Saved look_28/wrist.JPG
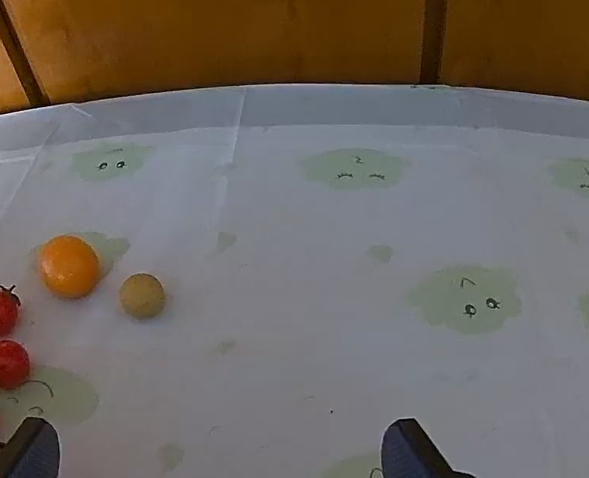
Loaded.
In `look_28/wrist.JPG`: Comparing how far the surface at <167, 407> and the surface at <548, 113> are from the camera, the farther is the surface at <548, 113>.
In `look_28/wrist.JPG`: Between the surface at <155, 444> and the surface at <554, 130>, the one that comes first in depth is the surface at <155, 444>.
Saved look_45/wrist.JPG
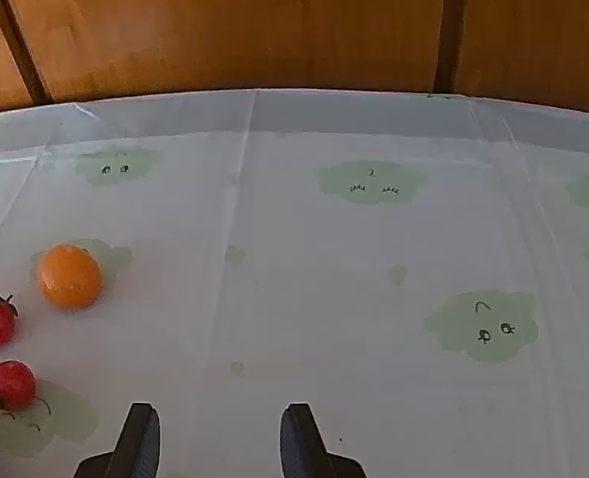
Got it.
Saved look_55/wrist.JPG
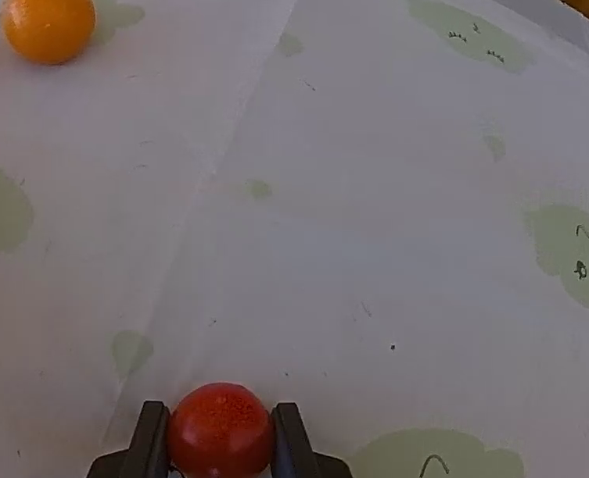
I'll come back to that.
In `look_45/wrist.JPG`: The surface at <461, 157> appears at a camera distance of 328 mm.
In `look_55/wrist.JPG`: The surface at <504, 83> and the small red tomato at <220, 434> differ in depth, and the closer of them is the small red tomato at <220, 434>.
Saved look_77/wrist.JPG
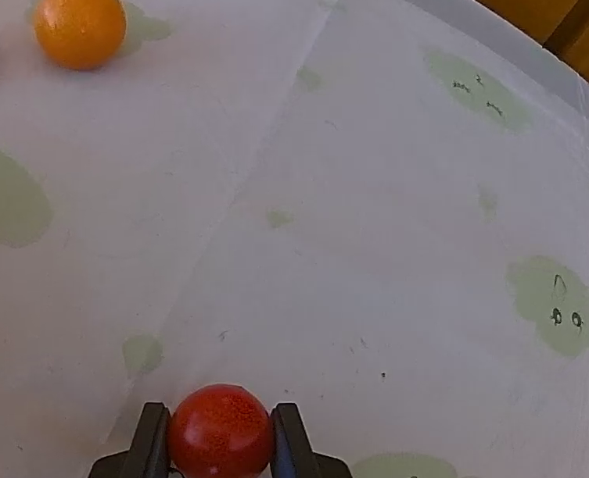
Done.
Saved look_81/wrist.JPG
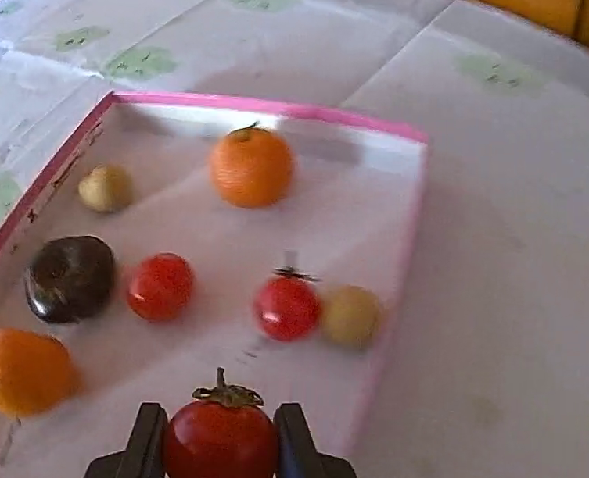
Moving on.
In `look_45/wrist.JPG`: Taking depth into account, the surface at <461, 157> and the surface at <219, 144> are 174 mm apart.
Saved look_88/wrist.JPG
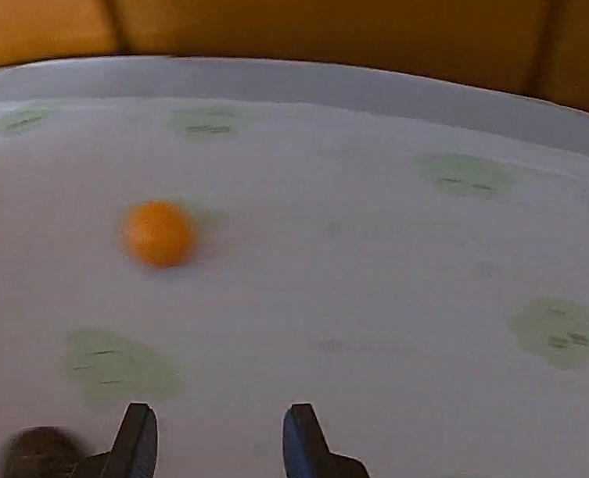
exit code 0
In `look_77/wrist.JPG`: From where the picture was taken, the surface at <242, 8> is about 208 mm away.
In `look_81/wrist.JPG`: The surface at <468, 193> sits 238 mm from the camera.
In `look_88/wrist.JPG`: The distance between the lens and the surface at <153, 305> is 242 mm.
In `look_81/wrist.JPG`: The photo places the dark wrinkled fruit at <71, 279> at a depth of 190 mm.
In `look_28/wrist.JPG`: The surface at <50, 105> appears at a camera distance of 407 mm.
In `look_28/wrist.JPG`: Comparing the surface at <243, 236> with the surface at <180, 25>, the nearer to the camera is the surface at <243, 236>.
